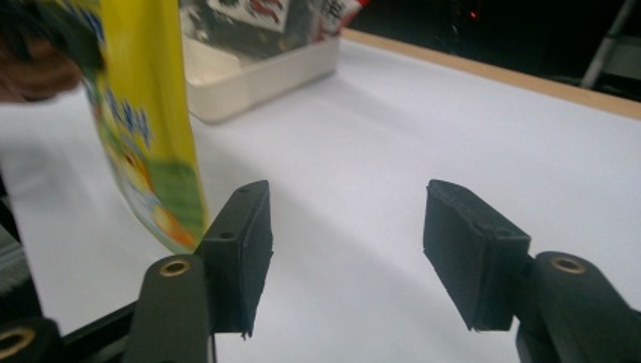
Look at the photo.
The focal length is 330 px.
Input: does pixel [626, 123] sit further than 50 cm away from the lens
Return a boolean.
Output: false
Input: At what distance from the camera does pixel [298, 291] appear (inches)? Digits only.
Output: 8.4
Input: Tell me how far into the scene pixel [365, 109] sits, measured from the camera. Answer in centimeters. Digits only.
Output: 38.5
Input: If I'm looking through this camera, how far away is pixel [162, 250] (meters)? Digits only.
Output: 0.242
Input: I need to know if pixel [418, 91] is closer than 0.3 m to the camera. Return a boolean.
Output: false
